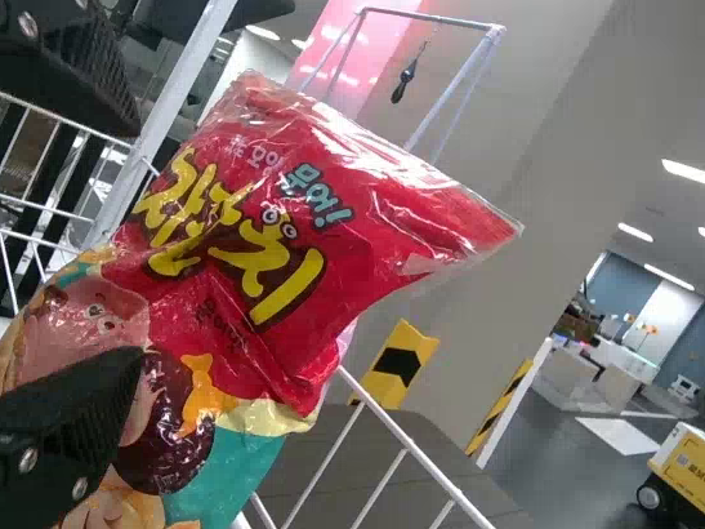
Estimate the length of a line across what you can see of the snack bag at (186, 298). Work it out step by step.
Real size ≈ 12.0 cm
Opposite edges: (117, 231), (313, 421)
Apparent size = √((313 − 117)² + (421 − 231)²) = 273 px
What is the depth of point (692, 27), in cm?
148.2
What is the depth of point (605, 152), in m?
1.526
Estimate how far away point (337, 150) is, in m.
0.197
